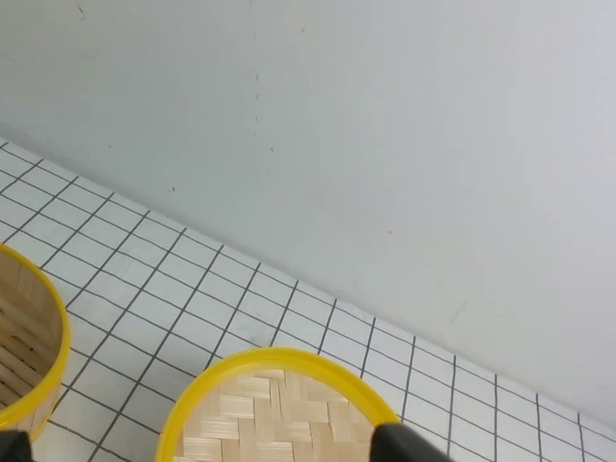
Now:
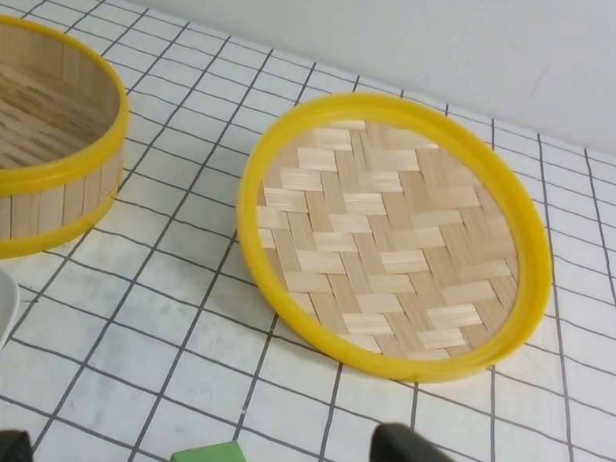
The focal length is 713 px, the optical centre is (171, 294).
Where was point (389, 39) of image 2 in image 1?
[327, 255]
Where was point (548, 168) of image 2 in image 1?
[458, 397]
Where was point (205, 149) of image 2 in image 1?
[143, 363]
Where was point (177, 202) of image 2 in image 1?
[106, 426]
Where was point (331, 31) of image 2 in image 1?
[276, 238]
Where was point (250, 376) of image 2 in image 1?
out of view
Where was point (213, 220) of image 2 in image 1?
[136, 450]
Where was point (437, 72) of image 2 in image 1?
[368, 289]
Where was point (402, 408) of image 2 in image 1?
out of view
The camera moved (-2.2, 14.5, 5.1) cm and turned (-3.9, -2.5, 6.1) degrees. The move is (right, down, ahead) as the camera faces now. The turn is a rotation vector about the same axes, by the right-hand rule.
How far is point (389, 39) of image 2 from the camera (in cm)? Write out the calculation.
Same point in image 1: (327, 255)
Lens distortion: small
With the camera's turn undone = (327, 255) rotated by (3.9, 2.5, -6.1) degrees = (353, 187)
Shift in y = 187 − 39 = 148 px
Pixels from centre = 187 − 294 = -107 px
Depth = (focal length × move down − pixels from centre × move ahead) / shift = (713 × 14.5 − (-107) × 5.1) / 148 = (10338.5 − (-545.7)) / 148 = 10884.2 / 148 = 73.5 cm
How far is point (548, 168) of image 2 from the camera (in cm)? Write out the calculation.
Same point in image 1: (458, 397)
Lens distortion: small
With the camera's turn undone = (458, 397) rotated by (3.9, 2.5, -6.1) degrees = (500, 316)
Shift in y = 316 − 168 = 148 px
Pixels from centre = 316 − 294 = 22 px
Depth = (focal length × move down − pixels from centre × move ahead) / shift = (713 × 14.5 − 22 × 5.1) / 148 = (10338.5 − 112.2) / 148 = 10226.3 / 148 = 69.1 cm
